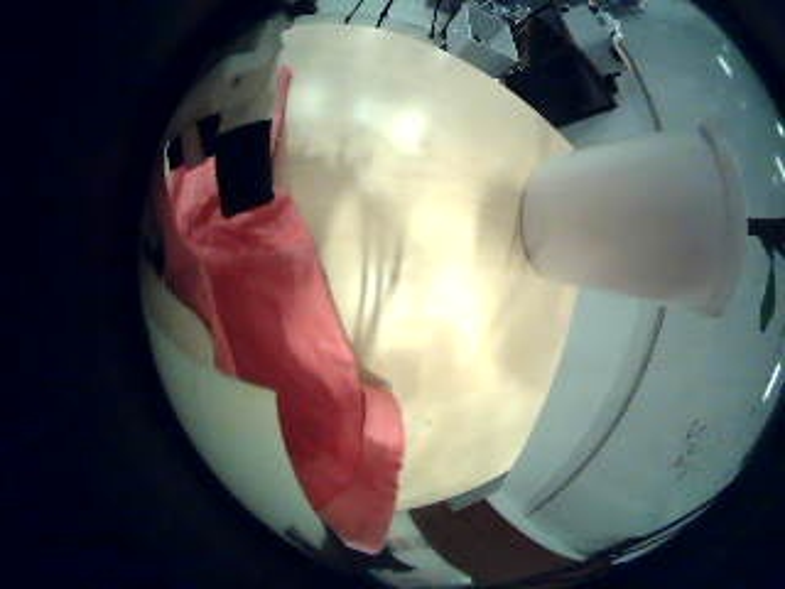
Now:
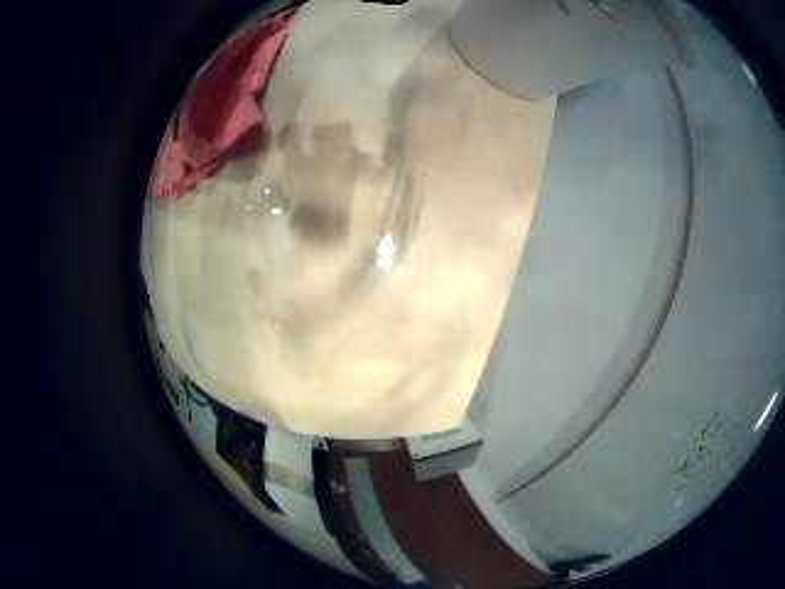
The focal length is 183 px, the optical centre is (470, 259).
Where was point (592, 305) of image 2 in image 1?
[591, 355]
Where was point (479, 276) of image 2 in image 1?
[534, 396]
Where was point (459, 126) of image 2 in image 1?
[531, 329]
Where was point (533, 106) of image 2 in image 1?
[571, 276]
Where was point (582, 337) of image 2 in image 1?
[585, 380]
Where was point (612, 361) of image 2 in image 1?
[610, 395]
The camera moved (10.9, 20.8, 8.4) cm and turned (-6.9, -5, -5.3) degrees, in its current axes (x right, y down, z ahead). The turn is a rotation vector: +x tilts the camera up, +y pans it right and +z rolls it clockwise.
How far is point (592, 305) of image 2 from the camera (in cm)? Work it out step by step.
In image 1: (591, 355)
Lens distortion: too large to triangulate
Estimated depth ≈ 50.8 cm
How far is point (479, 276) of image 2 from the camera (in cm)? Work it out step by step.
In image 1: (534, 396)
Lens distortion: too large to triangulate
Estimated depth ≈ 21.2 cm
